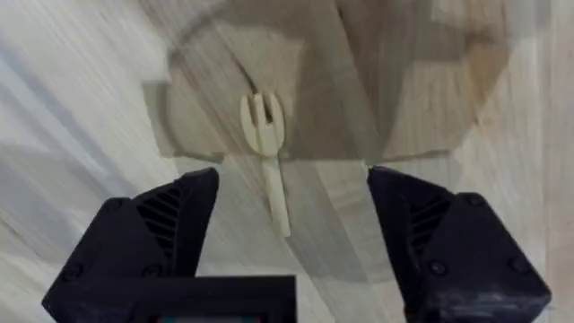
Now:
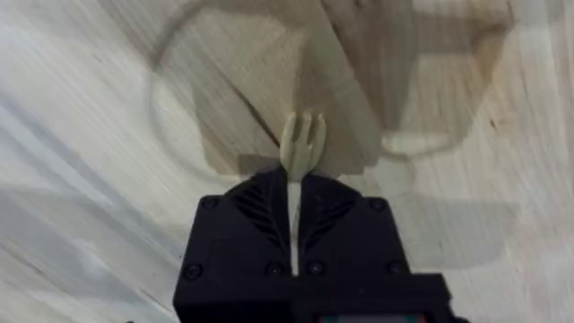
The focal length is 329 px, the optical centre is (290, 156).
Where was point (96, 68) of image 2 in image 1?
[101, 26]
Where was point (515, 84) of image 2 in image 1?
[501, 86]
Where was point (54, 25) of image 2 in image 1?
out of view
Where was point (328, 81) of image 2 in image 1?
[328, 64]
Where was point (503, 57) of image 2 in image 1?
[492, 59]
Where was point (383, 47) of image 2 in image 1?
[383, 36]
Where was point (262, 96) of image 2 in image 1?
[263, 72]
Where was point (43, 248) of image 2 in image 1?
[23, 208]
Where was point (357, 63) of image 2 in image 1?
[357, 49]
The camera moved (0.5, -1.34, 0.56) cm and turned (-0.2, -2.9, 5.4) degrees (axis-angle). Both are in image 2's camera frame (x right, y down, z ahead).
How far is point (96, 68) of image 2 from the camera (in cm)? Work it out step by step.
In image 1: (101, 26)
Lens distortion: small
Corrected for the turn = (101, 26) rotated by (0.2, 2.9, -5.4) degrees = (111, 45)
Disparity in y = 45 − 68 = -23 px
Pixels from centre = 45 − 156 = -111 px
Depth = (focal length × move down − pixels from centre × move ahead) ÷ disparity = (329 × (-1.34) − (-111) × 0.56) ÷ (-23) = (-440.86 − (-62.16)) ÷ (-23) = -378.7 ÷ (-23) = 16.5 cm
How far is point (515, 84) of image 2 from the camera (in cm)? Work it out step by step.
In image 1: (501, 86)
Lens distortion: small
Corrected for the turn = (501, 86) rotated by (0.2, 2.9, -5.4) degrees = (518, 61)
Disparity in y = 61 − 84 = -23 px
Pixels from centre = 61 − 156 = -95 px
Depth = (focal length × move down − pixels from centre × move ahead) ÷ disparity = (329 × (-1.34) − (-95) × 0.56) ÷ (-23) = (-440.86 − (-53.2)) ÷ (-23) = -387.66 ÷ (-23) = 16.9 cm
